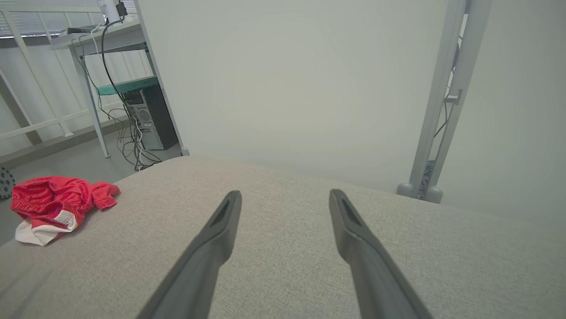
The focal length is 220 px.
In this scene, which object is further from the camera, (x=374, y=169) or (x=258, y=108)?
(x=258, y=108)

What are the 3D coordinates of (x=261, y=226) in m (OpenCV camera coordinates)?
(-0.032, 0.073, 0.330)

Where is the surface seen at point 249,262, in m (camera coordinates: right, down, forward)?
(-0.042, 0.106, 0.274)

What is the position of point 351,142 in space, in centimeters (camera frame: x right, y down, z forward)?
(20.7, -10.5, 65.7)

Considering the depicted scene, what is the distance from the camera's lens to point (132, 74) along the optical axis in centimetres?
252.1

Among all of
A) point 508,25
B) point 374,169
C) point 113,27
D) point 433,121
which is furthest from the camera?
point 113,27

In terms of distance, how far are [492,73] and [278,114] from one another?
53.8 cm

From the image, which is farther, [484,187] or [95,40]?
[95,40]

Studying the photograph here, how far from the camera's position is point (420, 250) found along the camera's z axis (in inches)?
10.68

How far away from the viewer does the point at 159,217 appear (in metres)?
0.372

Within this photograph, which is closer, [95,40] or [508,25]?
[508,25]

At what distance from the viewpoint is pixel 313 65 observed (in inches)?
23.69

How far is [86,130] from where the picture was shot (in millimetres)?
2136

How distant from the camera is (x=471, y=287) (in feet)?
0.733

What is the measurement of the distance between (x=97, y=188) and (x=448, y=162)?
2.665 feet

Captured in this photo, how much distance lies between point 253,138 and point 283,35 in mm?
353

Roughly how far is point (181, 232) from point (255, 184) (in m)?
0.167

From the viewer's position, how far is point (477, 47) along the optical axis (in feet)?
1.410

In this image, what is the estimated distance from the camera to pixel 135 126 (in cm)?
161.5

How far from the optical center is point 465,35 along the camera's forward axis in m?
0.431

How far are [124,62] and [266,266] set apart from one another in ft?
10.336

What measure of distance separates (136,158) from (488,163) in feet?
6.326

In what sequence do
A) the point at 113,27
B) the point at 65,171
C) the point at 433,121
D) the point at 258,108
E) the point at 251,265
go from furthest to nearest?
the point at 65,171
the point at 113,27
the point at 258,108
the point at 433,121
the point at 251,265
